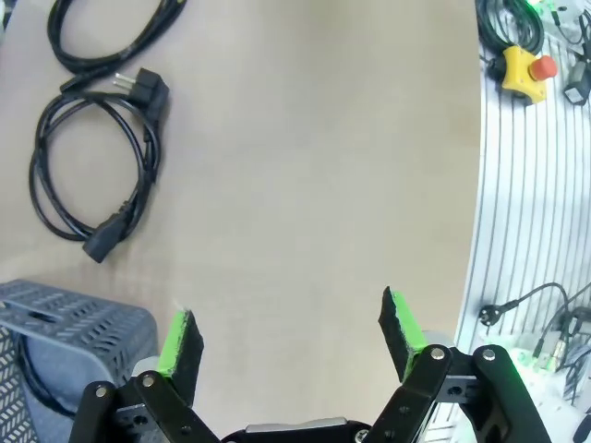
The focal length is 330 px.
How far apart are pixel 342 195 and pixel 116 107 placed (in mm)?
237

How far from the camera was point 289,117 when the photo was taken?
298mm

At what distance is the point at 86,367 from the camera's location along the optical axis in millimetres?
297

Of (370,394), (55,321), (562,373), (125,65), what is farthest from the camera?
(562,373)

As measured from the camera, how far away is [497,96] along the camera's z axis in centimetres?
46.2

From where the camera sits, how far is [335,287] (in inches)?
12.32

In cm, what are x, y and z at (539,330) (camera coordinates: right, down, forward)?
(45.7, 19.6, 49.2)

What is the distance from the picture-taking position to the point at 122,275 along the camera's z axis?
296 millimetres

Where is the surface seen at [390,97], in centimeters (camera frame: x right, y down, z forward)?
(9.1, -12.7, 30.4)

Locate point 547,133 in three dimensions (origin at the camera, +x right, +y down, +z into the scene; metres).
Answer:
(0.456, -0.170, 0.474)

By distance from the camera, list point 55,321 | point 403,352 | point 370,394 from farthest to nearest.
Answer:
point 370,394, point 55,321, point 403,352

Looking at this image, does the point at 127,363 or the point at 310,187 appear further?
the point at 310,187

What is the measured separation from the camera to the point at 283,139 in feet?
0.98

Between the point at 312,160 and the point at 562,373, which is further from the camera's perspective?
the point at 562,373

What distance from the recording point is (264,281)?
0.31m

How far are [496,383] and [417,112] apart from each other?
286mm

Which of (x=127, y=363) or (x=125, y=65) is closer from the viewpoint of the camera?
(x=127, y=363)

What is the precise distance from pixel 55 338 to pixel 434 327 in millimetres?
347

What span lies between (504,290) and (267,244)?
0.43 m

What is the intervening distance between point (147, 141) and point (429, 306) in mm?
318

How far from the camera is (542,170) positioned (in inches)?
18.77

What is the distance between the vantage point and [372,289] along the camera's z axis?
12.43 inches

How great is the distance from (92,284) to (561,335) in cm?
73.3
